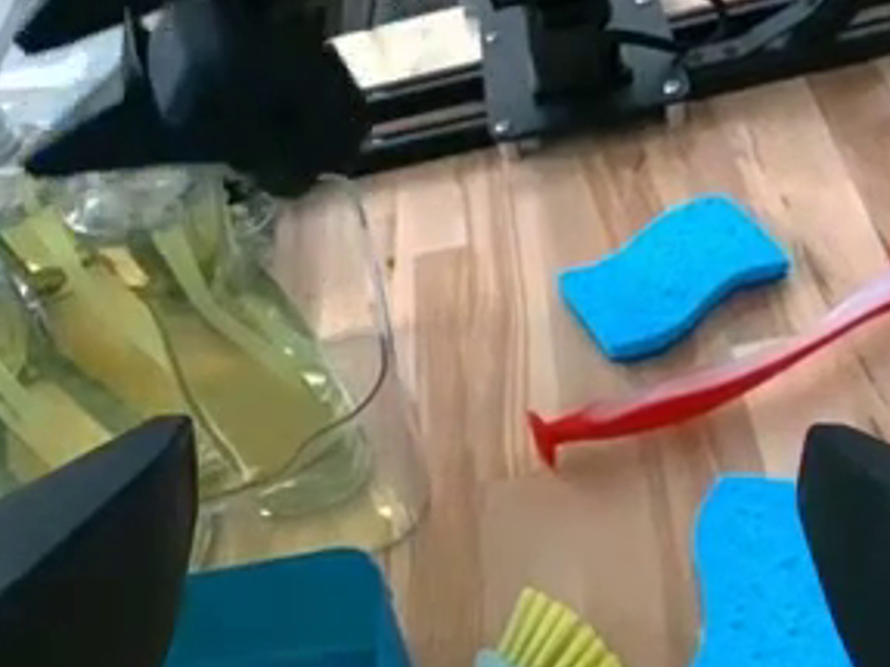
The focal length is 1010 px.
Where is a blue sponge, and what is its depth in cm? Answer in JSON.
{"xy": [702, 255], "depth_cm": 56.0}
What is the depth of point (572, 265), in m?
0.594
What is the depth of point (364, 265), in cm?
63.9
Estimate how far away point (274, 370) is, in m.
0.454
